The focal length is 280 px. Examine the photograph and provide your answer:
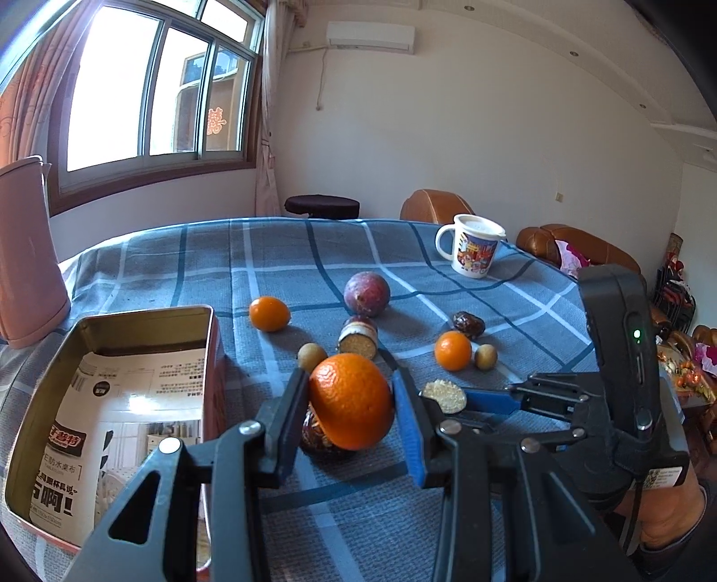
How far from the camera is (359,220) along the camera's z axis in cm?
49.7

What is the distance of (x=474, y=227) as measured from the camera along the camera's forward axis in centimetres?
45.6

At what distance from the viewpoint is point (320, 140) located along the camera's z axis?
7.233 ft

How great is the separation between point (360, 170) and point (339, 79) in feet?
3.154

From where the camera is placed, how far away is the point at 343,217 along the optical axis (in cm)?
206.5

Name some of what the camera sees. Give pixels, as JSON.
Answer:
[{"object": "open pink tin", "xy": [112, 394]}]

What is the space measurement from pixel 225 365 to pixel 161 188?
4.745ft

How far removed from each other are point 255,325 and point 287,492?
0.545 feet

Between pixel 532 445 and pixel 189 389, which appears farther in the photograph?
pixel 189 389

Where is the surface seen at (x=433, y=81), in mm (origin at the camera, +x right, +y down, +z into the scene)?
(758, -2055, 1782)

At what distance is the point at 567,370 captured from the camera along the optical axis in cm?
25.4

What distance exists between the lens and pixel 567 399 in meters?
0.130

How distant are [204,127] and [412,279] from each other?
1827 mm

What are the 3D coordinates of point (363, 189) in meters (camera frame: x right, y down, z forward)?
(0.119, -1.094, 2.392)

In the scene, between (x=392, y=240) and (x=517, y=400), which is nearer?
(x=517, y=400)

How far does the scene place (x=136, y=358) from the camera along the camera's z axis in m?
0.198

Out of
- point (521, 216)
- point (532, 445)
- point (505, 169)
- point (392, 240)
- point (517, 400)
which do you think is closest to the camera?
point (532, 445)

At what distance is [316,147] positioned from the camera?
2241 mm
